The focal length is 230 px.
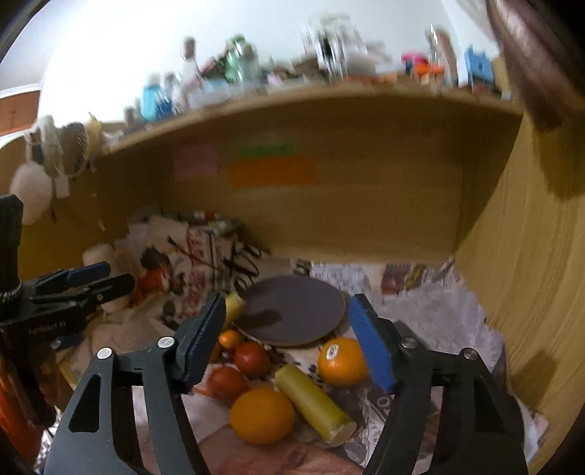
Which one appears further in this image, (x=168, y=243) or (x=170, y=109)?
(x=168, y=243)

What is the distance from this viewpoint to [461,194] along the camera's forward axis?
0.354 meters

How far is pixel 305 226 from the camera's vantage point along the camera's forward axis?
492 millimetres

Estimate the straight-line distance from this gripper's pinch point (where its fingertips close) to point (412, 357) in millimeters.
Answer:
79

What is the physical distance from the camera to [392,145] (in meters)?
0.374

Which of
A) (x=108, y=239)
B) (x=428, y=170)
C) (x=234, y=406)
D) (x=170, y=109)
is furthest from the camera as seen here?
(x=108, y=239)

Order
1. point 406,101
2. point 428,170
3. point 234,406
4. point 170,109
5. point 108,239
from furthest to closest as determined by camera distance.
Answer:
point 108,239 > point 428,170 > point 170,109 > point 406,101 > point 234,406

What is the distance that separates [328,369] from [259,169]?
1.334 ft

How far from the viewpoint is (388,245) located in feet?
1.473

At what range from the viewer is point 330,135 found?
40.4cm

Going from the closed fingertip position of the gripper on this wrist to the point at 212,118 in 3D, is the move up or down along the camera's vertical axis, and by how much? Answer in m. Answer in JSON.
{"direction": "up", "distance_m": 0.200}

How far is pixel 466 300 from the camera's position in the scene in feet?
1.006

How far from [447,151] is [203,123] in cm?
44.1

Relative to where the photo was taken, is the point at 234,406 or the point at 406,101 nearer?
the point at 234,406

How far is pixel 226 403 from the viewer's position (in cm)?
21.0

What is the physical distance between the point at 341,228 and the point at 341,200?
61 millimetres

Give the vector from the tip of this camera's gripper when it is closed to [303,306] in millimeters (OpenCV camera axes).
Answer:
(30, 76, 257)

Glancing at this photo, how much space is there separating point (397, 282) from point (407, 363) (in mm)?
433

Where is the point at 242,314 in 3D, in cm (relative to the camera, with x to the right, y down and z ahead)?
(-7.2, 12.2, 36.4)

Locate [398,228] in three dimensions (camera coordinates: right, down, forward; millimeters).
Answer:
(234, -29, 430)

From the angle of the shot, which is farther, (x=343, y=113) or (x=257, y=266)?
(x=257, y=266)

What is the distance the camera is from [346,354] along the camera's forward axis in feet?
0.733

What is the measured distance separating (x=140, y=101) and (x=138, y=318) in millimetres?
460

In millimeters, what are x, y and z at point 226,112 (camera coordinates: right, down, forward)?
(-73, -159, 237)

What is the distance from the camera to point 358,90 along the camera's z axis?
7.39 inches

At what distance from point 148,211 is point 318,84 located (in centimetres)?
55.8

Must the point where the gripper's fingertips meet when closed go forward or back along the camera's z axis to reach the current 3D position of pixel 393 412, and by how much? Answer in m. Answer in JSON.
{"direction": "back", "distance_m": 0.084}
